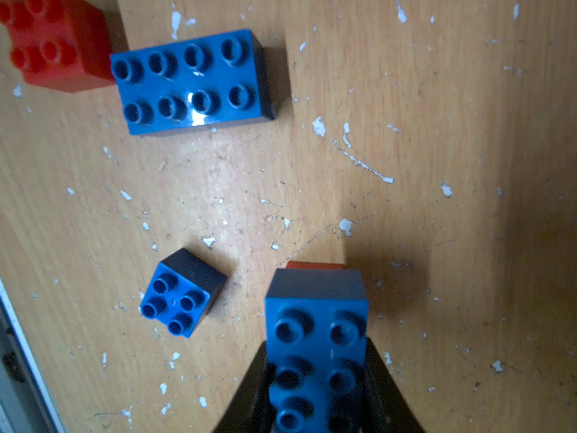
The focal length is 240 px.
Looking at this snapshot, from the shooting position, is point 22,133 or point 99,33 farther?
point 22,133

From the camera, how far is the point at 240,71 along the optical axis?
0.329ft

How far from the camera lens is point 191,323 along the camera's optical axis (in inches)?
5.41

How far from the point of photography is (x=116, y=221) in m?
0.152

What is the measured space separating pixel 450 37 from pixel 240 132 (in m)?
0.102

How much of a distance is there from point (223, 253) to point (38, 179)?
0.116 metres

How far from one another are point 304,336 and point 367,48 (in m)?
0.113

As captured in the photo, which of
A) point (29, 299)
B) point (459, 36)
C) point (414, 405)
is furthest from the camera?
point (29, 299)

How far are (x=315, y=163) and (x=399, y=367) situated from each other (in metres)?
0.123

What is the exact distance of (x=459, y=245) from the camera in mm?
118

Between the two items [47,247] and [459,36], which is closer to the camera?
[459,36]

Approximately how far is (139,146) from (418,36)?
146mm

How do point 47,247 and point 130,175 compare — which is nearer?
point 130,175

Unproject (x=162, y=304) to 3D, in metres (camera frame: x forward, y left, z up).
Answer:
(0.137, 0.067, -0.044)

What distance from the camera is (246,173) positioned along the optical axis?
0.426 ft

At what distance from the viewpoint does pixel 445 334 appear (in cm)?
13.1

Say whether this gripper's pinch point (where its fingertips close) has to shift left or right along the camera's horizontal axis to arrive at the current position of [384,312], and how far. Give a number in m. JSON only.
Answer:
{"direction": "right", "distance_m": 0.046}

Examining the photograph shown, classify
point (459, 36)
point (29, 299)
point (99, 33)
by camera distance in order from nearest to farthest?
point (459, 36) → point (99, 33) → point (29, 299)

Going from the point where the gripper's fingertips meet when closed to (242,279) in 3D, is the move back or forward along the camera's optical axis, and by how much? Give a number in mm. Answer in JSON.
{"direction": "forward", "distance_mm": 51}

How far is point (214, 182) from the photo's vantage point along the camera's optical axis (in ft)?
0.441

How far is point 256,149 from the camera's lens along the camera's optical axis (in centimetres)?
12.6

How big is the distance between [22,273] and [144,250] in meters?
0.092

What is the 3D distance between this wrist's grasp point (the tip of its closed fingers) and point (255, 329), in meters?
0.067

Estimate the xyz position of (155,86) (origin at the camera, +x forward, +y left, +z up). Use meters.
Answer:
(0.109, 0.057, 0.052)

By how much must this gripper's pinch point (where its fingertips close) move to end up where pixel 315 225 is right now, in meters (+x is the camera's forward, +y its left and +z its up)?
(0.034, -0.007, 0.046)

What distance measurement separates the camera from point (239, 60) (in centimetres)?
9.7

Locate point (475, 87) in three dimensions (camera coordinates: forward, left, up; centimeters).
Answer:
(10.0, -8.3, 5.3)
